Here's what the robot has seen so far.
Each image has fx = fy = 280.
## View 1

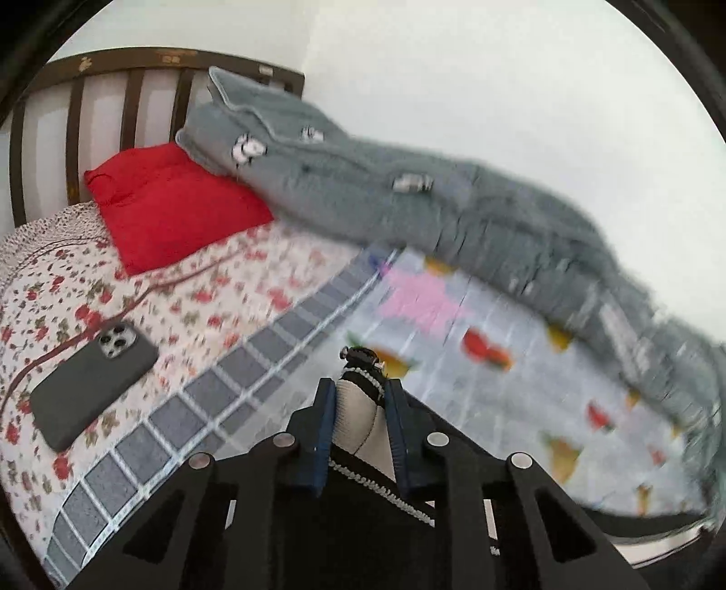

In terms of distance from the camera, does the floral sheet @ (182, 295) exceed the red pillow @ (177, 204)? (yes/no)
No.
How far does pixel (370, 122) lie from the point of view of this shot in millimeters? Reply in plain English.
The estimated depth of pixel (370, 122) from the camera is 658 millimeters.
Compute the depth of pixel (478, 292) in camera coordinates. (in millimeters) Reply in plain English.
Pixel (478, 292) appears at a camera distance of 410 millimeters.
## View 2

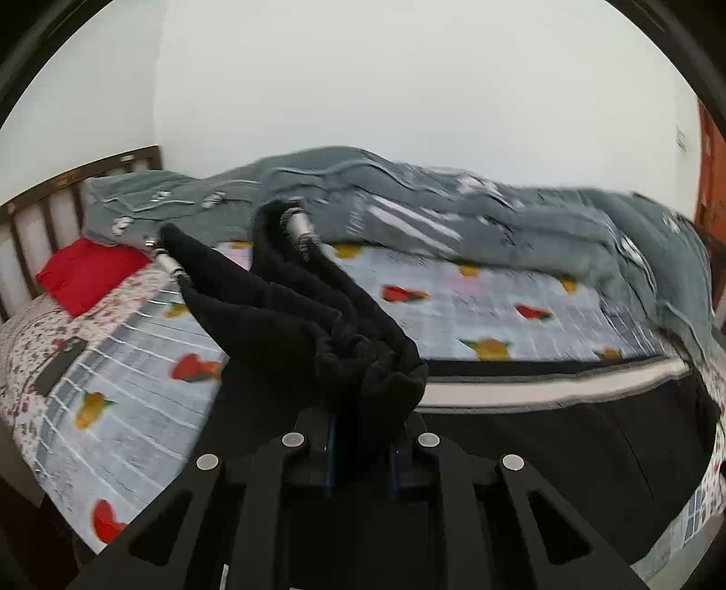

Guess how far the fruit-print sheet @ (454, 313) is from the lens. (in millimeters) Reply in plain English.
From the lens, the fruit-print sheet @ (454, 313) is about 421 millimeters away.
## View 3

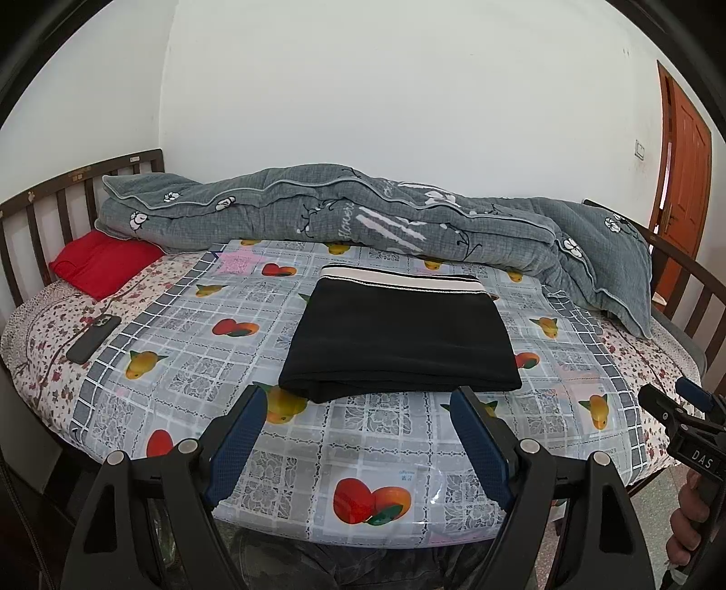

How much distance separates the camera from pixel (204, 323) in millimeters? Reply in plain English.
The distance between the lens and pixel (204, 323) is 434 millimeters.
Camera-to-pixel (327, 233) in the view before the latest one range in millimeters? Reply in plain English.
From where the picture was taken, pixel (327, 233) in the view before the latest one is about 551 millimeters away.
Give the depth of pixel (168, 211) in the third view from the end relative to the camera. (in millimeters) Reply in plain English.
The image puts pixel (168, 211) in the third view from the end at a depth of 319 millimeters.
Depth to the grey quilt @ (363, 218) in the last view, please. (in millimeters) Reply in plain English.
The distance between the lens and the grey quilt @ (363, 218) in the last view is 654 millimeters.
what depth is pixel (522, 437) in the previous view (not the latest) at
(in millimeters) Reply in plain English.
The image puts pixel (522, 437) in the previous view (not the latest) at a depth of 217 millimeters.
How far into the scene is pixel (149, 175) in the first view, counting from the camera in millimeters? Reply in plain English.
The range from the camera to pixel (149, 175) in the first view is 340 millimeters.
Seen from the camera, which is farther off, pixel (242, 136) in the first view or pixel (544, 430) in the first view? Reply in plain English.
In terms of distance to the camera, between pixel (242, 136) in the first view and pixel (544, 430) in the first view the larger belongs to pixel (242, 136) in the first view.
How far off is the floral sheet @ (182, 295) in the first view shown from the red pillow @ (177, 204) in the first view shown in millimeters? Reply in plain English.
Going straight from the red pillow @ (177, 204) in the first view shown to the floral sheet @ (182, 295) in the first view shown covers 178 millimeters.
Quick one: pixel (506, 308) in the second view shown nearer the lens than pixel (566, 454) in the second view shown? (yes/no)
No.
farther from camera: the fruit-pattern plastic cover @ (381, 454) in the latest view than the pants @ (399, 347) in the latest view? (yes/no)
No.
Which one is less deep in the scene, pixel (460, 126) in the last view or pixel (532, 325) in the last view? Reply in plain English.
Of pixel (460, 126) in the last view and pixel (532, 325) in the last view, nearest the camera position is pixel (532, 325) in the last view.
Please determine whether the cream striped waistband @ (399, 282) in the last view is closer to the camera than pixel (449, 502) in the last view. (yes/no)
No.
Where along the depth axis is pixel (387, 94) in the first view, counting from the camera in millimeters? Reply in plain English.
The z-distance from the camera to pixel (387, 94) in the first view is 595 millimeters.
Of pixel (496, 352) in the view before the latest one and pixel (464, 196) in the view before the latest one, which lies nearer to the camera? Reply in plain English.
Between pixel (464, 196) in the view before the latest one and pixel (496, 352) in the view before the latest one, the nearer to the camera turns out to be pixel (496, 352) in the view before the latest one.
